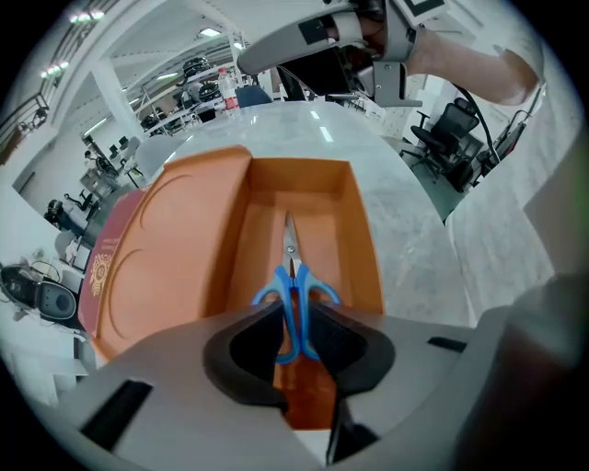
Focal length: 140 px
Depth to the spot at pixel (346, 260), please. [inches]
Maybe 6.1 inches.

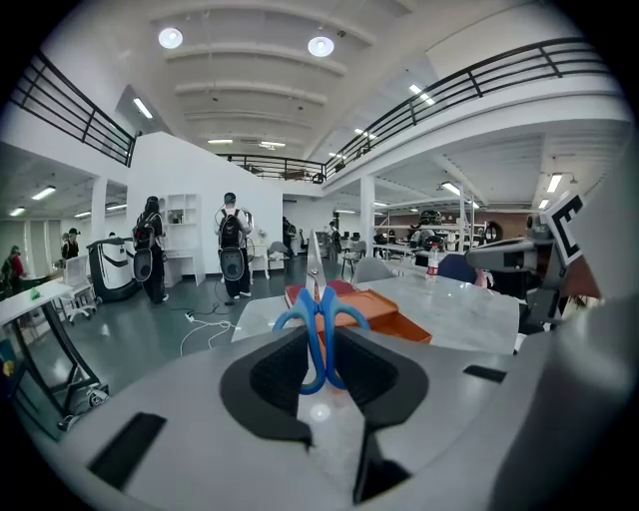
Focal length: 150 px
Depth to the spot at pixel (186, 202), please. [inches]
Maybe 99.1 inches.

